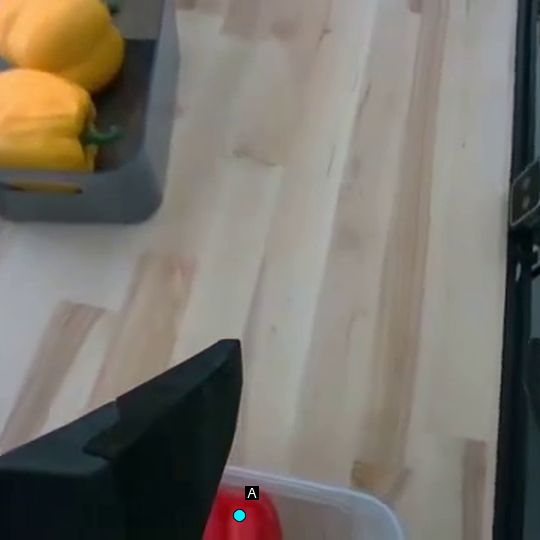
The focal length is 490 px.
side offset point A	left: 63 mm
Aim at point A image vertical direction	down
